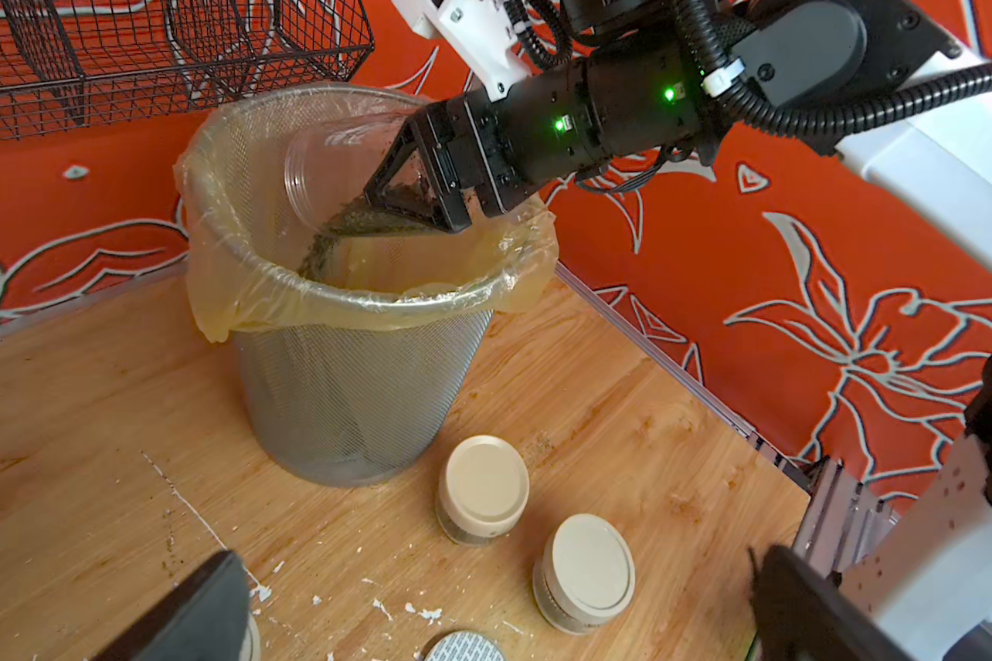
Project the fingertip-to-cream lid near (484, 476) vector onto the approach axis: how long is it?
28.8 centimeters.
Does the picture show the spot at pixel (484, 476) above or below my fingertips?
Above.
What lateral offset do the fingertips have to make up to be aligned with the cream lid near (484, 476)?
Left by 1.0 centimeters.
